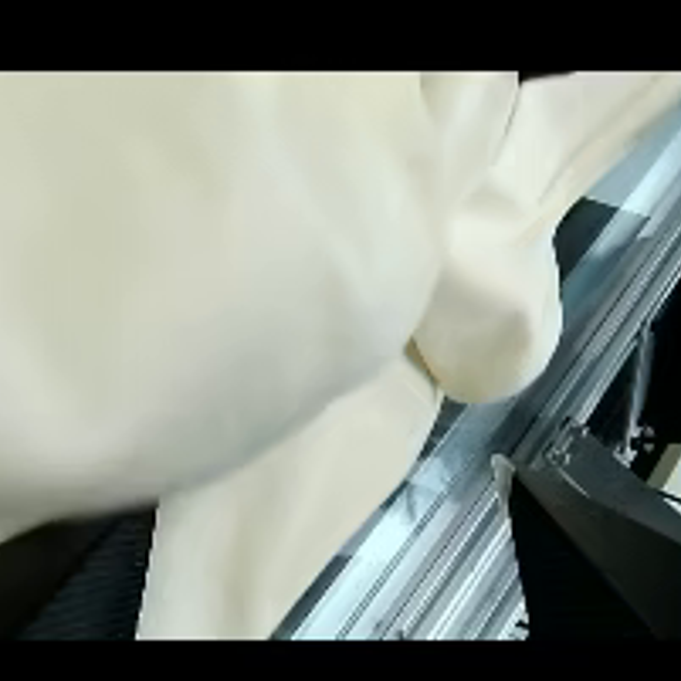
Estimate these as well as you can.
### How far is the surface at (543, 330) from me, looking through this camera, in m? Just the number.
0.283

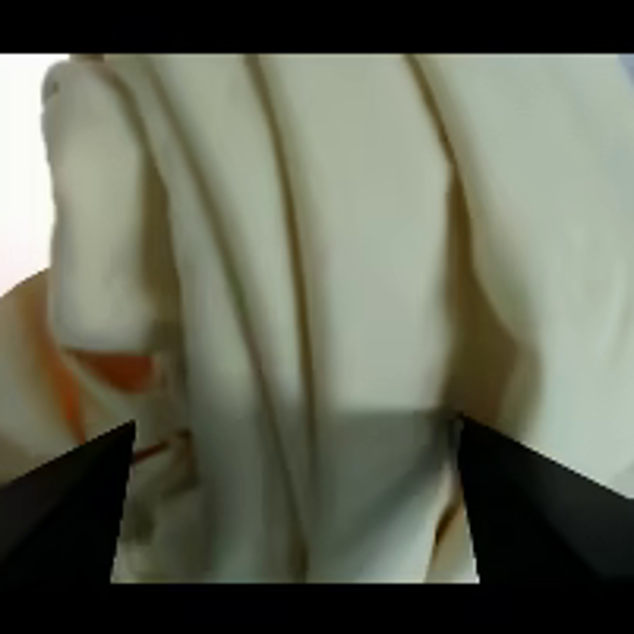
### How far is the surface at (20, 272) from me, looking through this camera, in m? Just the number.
0.190

